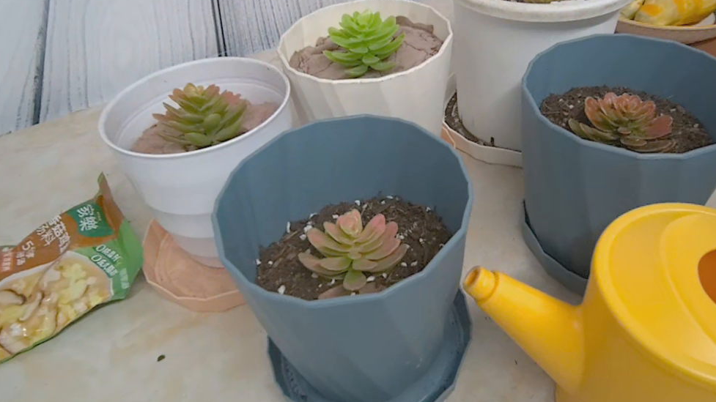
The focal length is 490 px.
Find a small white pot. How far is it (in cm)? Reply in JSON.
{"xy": [179, 181], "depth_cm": 31.4}
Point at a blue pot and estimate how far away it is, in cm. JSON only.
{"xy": [585, 179], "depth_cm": 29.5}
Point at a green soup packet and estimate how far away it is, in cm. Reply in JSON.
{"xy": [27, 288], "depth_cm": 36.4}
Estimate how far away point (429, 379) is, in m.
0.288
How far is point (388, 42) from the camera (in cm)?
37.5
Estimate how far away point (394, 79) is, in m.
0.339
